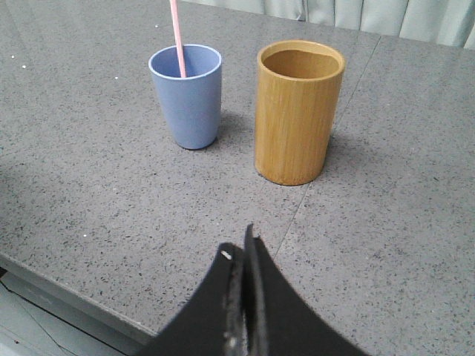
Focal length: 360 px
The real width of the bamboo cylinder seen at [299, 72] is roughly eight centimetres.
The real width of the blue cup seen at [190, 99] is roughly seven centimetres.
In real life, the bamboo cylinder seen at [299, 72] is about fifteen centimetres long.
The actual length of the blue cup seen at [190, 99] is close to twelve centimetres.
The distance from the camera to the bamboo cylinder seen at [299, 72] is thirty-eight centimetres.
